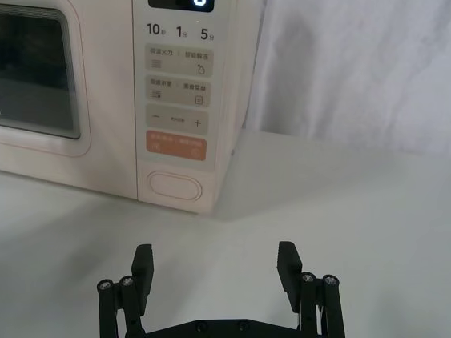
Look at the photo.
Next: overall length of the orange key. Give it in millimeters. Just the number.
59
How long is the oval button from one end to the other? Give it in millimeters. Just the number.
55
From where this photo was taken, how far away is the oval button? Give it in millimeters. Just the number.
320
